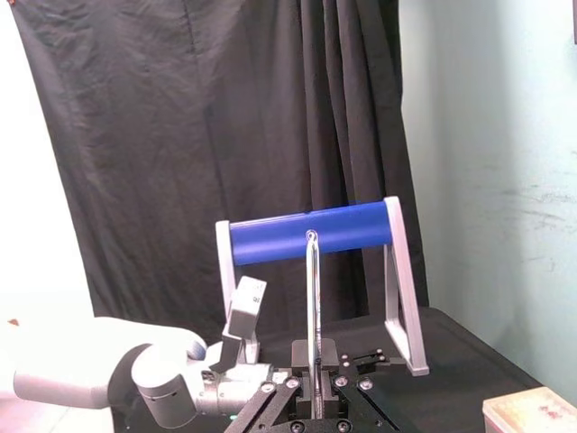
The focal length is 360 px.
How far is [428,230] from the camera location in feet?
4.378

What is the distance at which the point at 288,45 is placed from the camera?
112.8cm

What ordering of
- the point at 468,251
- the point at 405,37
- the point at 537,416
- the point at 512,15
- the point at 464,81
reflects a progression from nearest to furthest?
the point at 537,416 < the point at 512,15 < the point at 464,81 < the point at 468,251 < the point at 405,37

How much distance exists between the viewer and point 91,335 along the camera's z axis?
42.5 cm

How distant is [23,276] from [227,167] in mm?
968

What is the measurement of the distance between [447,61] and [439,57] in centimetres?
4.8

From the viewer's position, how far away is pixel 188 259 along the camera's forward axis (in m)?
1.376

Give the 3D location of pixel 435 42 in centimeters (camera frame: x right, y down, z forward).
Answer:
(43.3, -54.3, 106.5)

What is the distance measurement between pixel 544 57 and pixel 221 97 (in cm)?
92.9

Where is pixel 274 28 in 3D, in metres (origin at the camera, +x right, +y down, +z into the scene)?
(-0.057, -0.636, 1.157)

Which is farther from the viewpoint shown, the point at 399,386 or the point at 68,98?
the point at 68,98

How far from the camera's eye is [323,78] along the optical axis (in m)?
1.041

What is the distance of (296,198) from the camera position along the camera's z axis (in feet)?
3.917

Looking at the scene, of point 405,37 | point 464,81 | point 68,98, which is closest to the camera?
point 464,81

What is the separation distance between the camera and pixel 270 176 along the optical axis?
1.243 metres

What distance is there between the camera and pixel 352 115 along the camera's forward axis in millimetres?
892

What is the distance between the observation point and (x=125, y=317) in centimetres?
147.8

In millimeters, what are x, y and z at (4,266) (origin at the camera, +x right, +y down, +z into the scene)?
(-1170, 180, 1429)

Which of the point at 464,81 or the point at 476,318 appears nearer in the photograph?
the point at 464,81

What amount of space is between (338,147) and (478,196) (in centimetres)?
42.2

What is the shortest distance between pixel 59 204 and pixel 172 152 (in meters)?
0.549

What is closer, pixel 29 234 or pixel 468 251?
pixel 468 251

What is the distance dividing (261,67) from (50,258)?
113.7cm
